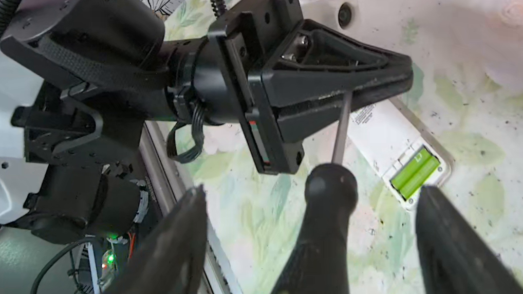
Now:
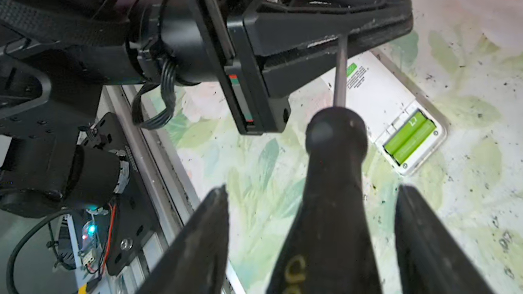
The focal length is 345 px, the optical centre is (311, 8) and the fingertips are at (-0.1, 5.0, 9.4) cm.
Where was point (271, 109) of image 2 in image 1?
[285, 153]
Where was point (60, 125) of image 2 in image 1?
[107, 158]
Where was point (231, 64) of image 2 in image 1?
[251, 111]
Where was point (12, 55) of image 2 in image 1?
[74, 97]
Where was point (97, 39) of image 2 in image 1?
[143, 86]
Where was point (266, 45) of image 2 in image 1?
[280, 98]
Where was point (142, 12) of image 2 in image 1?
[179, 61]
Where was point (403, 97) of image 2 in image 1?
[409, 133]
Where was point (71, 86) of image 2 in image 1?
[118, 123]
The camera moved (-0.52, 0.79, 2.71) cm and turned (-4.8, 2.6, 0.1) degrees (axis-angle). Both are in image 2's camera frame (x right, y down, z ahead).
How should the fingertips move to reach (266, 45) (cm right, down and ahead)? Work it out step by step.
In image 1: (280, 98)
Lens distortion: small, but non-square pixels can throw off triangulation
Estimated depth ≈ 16.2 cm
Right of the camera = (x - centre x) · depth / focal length = (266 - 311) · 16.2 / 345 = -2.1 cm
Down from the camera = (y - centre y) · depth / focal length = (45 - 8) · 16.2 / 345 = 1.7 cm
From the fingertips = (right, down, depth) - fingertips = (-2.1, 1.7, 16.2) - (-0.1, 5.0, 9.4) = (-2.0, -3.3, 6.8) cm
If I closed now, would that point be between the fingertips? no
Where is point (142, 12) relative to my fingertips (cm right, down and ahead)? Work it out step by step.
In image 1: (179, 61)
Lens distortion: small, but non-square pixels can throw off triangulation
Estimated depth ≈ 19.0 cm
Right of the camera = (x - centre x) · depth / focal length = (142 - 311) · 19.0 / 345 = -9.3 cm
Down from the camera = (y - centre y) · depth / focal length = (12 - 8) · 19.0 / 345 = 0.2 cm
From the fingertips = (right, down, depth) - fingertips = (-9.3, 0.2, 19.0) - (-0.1, 5.0, 9.4) = (-9.2, -4.8, 9.6) cm
If I closed now, would that point be between the fingertips? no
